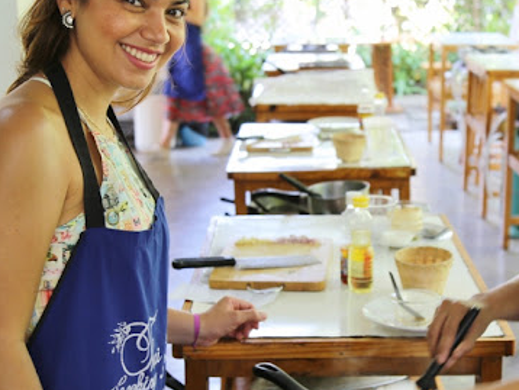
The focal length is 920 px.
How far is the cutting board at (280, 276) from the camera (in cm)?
263.5
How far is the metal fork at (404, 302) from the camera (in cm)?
242.2
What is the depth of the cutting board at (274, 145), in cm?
436.7
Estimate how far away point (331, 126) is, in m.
4.863
